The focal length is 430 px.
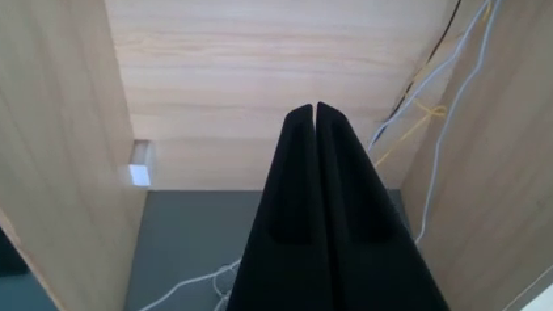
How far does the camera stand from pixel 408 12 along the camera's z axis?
0.814 metres

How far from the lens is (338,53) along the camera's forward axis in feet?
2.868

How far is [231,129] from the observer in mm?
1010

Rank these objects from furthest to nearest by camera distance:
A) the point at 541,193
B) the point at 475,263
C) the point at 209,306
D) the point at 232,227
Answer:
the point at 232,227
the point at 209,306
the point at 475,263
the point at 541,193

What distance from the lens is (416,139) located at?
1058mm

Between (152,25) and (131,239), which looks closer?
(152,25)

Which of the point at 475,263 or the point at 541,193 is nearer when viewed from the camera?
the point at 541,193

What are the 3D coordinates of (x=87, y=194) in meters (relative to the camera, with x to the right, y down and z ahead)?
(-0.305, 0.063, 0.715)

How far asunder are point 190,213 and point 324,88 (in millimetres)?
463

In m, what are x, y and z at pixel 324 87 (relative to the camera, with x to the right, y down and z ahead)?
(0.102, -0.145, 0.937)

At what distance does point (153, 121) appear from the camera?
3.195 feet

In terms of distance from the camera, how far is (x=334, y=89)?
946 millimetres

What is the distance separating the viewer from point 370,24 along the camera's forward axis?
829 millimetres

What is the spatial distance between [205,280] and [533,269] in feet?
2.178

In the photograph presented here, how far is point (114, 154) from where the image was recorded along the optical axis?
85.4cm

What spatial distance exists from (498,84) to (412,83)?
0.202 meters

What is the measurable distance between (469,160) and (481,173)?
0.137 feet

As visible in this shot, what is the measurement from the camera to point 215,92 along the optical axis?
0.925 meters

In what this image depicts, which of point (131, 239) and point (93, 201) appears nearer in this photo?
point (93, 201)

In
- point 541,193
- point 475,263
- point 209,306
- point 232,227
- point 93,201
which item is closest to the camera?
point 541,193

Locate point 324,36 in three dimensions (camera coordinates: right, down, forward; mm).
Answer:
(92, -230, 842)

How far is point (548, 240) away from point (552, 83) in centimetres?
23.7

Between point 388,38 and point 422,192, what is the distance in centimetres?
39.2
